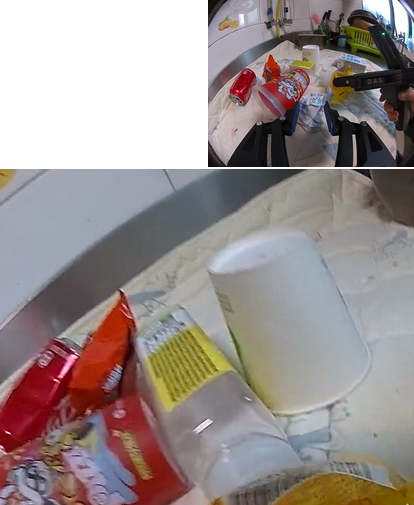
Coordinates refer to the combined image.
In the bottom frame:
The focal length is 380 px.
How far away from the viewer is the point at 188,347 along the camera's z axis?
197 mm

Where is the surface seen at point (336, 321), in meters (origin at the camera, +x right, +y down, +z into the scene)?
(0.062, -0.009, 0.177)

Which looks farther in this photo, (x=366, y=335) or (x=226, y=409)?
(x=366, y=335)

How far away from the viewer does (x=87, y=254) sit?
37.1 centimetres

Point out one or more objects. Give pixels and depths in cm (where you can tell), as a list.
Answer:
- red tub (67,473): 15.6 cm
- clear bottle (214,405)
- white cup (291,319): 16.8 cm

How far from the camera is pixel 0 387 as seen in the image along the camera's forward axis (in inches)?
13.84

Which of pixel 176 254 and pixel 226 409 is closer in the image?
pixel 226 409

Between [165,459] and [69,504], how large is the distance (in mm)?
50

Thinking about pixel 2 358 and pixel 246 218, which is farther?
pixel 246 218

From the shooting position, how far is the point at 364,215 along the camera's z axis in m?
0.398

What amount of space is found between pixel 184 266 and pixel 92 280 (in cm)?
9.8

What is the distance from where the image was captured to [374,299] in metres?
0.246

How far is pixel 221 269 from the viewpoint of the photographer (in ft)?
0.575

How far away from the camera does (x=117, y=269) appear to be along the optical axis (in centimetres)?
38.6

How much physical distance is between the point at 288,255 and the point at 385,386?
0.084 metres

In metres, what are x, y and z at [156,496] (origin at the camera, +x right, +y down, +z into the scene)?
(-0.026, 0.071, 0.162)

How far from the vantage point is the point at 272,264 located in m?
0.160

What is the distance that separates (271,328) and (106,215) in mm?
294
